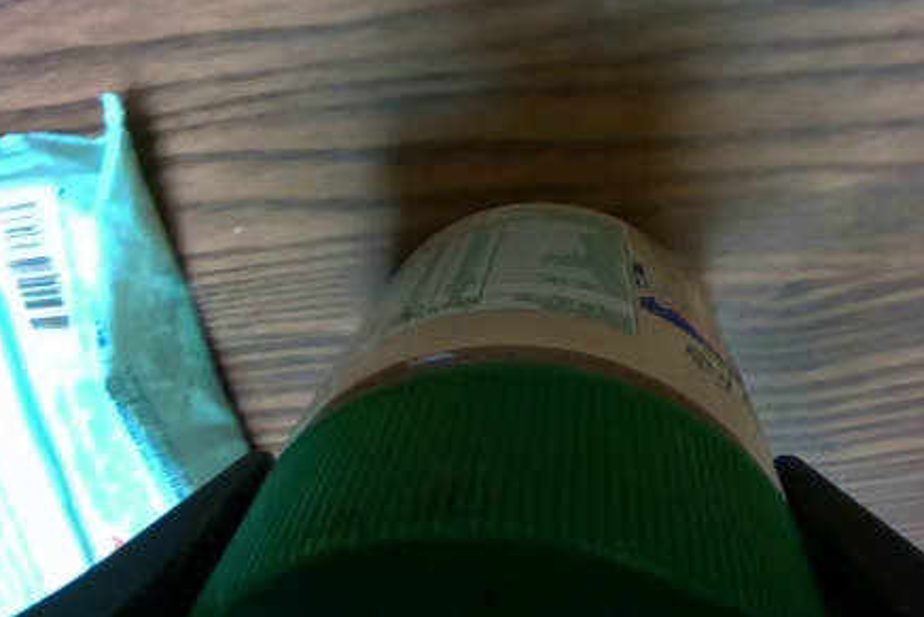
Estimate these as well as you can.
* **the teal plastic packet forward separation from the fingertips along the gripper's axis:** 2.9 cm
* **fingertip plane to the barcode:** 3.5 cm
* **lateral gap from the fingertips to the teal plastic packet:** Left 9.0 cm
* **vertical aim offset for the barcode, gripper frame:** Up 1.6 cm
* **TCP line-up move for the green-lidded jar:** Left 0.0 cm, up 2.9 cm
